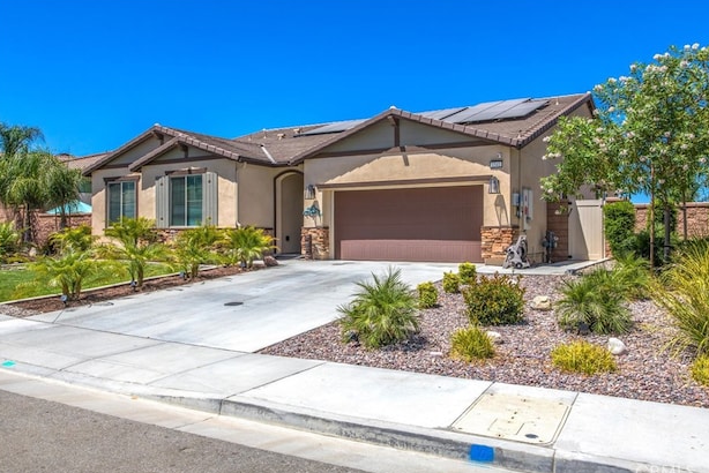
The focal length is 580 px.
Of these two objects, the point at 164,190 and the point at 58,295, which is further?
the point at 164,190

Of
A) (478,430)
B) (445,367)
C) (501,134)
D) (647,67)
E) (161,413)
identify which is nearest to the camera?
(478,430)

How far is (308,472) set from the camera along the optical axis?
4.27 meters

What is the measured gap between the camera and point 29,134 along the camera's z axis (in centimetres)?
2663

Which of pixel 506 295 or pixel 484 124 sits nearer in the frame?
pixel 506 295

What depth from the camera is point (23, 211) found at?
25.4 m

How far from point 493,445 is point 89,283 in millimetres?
12053

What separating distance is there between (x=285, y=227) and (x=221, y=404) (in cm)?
1567

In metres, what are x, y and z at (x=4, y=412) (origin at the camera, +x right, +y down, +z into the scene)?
(-3.48, 1.75, 5.76)

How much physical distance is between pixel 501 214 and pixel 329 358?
31.6 ft

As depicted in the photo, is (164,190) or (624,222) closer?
(624,222)

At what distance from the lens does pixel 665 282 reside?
10141 millimetres

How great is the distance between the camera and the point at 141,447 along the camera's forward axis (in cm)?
478

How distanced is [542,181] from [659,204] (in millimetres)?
2928

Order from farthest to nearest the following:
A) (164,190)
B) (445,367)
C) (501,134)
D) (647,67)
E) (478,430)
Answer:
(164,190) > (501,134) > (647,67) > (445,367) > (478,430)

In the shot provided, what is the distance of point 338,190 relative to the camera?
1861cm

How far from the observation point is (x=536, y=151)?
57.1 ft

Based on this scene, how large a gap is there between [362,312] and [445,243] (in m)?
9.35

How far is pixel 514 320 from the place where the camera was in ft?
28.3

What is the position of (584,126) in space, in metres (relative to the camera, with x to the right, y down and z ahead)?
(4.85, -2.32, 12.07)

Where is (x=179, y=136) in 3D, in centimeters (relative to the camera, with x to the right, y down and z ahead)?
(-612, -349, 2020)

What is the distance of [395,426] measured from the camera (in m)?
4.97

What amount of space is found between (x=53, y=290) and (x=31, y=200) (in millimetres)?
12842
